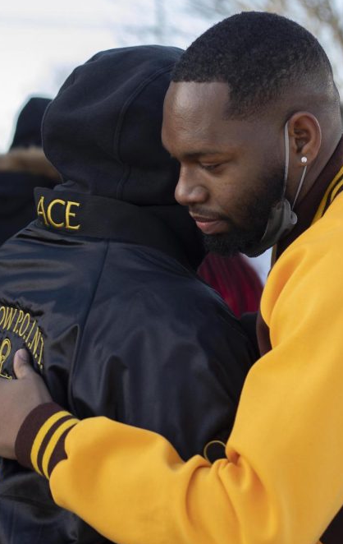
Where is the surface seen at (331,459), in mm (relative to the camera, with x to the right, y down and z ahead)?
(258, 303, 1506)

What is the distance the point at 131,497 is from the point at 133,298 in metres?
0.40

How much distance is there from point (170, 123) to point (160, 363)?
48 cm

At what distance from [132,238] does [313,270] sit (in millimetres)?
487

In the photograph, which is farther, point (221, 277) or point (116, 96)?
point (221, 277)

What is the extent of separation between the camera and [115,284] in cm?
185

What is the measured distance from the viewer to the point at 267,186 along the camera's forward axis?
6.04 feet

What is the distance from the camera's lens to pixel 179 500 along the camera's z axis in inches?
60.7

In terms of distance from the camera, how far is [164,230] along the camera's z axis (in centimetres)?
199

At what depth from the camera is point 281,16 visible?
1922mm

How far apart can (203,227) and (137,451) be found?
512 millimetres

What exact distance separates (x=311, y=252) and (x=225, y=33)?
533 mm

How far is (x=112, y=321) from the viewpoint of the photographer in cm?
180

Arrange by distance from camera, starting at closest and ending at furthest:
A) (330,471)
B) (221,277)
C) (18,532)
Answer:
(330,471), (18,532), (221,277)

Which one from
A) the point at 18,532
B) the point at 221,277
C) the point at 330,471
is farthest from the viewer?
the point at 221,277

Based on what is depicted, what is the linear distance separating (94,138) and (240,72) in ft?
1.16

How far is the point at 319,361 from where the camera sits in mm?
1511

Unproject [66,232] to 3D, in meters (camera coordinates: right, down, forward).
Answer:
(-0.23, -0.09, 2.01)

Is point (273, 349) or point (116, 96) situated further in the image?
point (116, 96)

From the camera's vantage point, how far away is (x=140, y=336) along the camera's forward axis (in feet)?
5.80

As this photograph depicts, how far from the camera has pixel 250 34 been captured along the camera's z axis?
1.86m

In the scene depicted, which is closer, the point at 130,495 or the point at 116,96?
the point at 130,495

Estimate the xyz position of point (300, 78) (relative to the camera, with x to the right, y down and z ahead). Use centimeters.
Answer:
(26, -39, 185)
